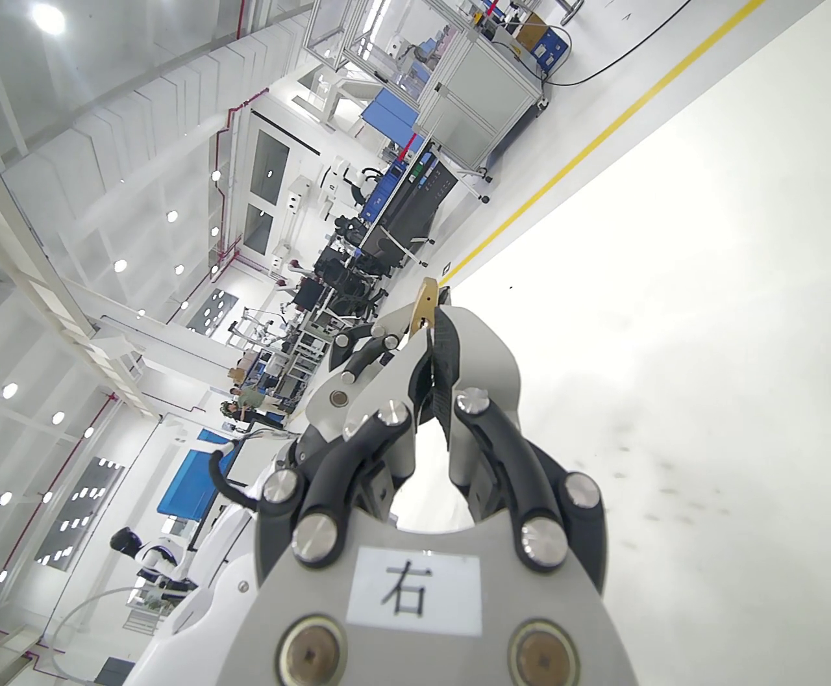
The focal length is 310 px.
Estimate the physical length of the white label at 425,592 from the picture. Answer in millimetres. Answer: Approximately 26 mm.
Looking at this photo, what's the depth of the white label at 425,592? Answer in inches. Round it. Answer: Approximately 2 in.
